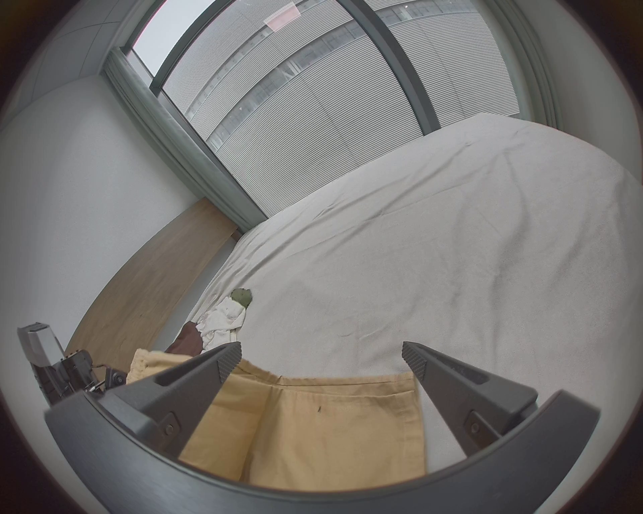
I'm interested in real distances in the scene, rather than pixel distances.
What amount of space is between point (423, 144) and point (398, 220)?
0.605 meters

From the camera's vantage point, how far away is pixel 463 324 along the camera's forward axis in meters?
0.170

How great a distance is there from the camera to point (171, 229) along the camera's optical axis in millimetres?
931

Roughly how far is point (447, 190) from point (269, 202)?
125.6cm

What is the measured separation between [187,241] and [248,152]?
0.765 metres

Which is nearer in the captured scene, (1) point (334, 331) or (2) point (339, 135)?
(1) point (334, 331)

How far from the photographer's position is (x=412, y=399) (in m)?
0.141

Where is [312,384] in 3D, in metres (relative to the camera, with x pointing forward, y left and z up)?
(0.229, 0.013, -0.193)

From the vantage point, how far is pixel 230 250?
1350 mm

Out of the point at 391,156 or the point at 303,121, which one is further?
the point at 303,121

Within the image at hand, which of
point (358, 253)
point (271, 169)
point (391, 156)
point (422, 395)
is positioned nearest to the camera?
point (422, 395)

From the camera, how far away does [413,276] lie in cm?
26.6

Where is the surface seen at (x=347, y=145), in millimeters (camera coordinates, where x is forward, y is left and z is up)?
(991, -172, 728)

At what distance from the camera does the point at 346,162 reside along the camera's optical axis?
1.064m

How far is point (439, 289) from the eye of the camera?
0.729 feet

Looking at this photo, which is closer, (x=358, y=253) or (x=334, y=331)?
(x=334, y=331)

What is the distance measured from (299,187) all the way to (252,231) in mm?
484

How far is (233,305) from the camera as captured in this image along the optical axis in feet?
1.684

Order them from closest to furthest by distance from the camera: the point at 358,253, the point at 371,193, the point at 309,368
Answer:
the point at 309,368
the point at 358,253
the point at 371,193

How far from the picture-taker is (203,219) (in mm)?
1151

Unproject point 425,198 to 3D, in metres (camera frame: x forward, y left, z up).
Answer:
(0.380, -0.261, 0.148)

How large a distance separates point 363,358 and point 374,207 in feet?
1.336

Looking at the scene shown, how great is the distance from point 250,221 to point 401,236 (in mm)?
1271
